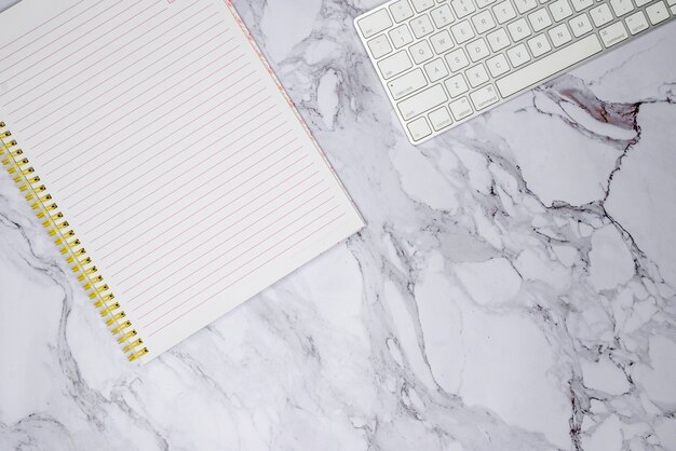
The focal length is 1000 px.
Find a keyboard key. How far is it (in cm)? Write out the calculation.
Pixel: (549, 66)
Edges: (498, 90), (599, 41)
Apparent size = √((599 - 498)² + (90 - 41)²) = 112 px
Real size ≈ 9.1 cm
Depth = focal length × real size / apparent size = 1000 × 9.1 / 112 = 81.2 cm
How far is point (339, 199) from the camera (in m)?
0.818
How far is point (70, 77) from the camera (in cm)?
81.1
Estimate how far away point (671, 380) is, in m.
0.829
